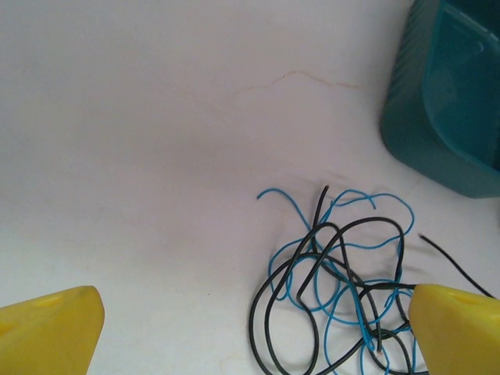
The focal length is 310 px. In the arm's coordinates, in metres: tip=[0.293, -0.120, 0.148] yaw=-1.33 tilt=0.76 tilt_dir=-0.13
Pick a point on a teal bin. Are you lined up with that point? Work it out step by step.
Teal bin: pixel (464, 138)
Spot straight below the gripper: (194, 281)
Offset right in the picture ≈ 0.273 m
Offset up in the picture ≈ 0.137 m
Picture right, in the arm's axes = (cos(yaw), sin(yaw)) = (cos(-1.33), sin(-1.33)) = (0.238, -0.971)
Picture up, in the arm's axes = (-sin(yaw), cos(yaw)) = (0.971, 0.238)
Move = offset right * picture right + offset up * picture up = 0.273 * (0.238, -0.971) + 0.137 * (0.971, 0.238) = (0.198, -0.232) m
New position = tip + move = (0.293, -0.120) + (0.198, -0.232) = (0.491, -0.352) m
Length of the move = sqrt(0.198^2 + (-0.232)^2) = 0.305 m
Lined up (within 0.02 m)? 0.305 >= 0.02, so no
